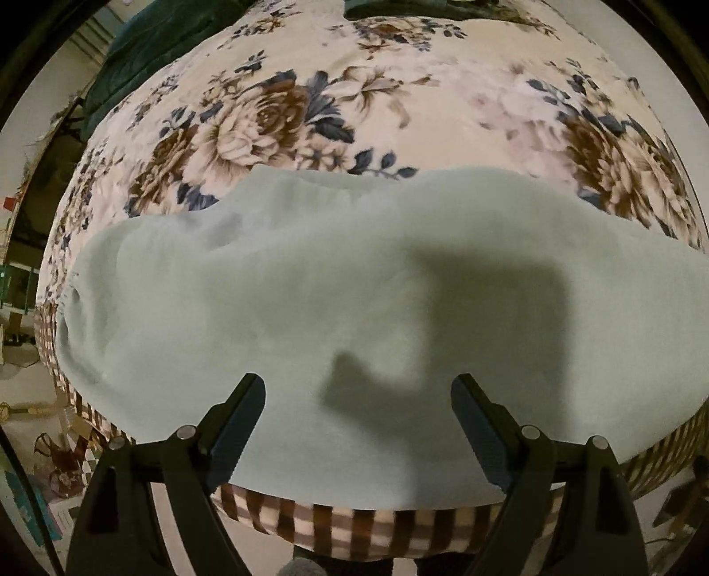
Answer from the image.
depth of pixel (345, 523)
Pixel (345, 523) sits about 6.2 in away.
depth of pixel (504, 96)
Pixel (504, 96) sits about 8.4 in away.
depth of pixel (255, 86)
Pixel (255, 86) sits about 11.1 in away.
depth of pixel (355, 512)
Pixel (355, 512) sits about 6.2 in away.
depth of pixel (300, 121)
Pixel (300, 121) sits about 9.8 in away.
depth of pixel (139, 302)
Pixel (139, 302) sits about 8.5 in away.
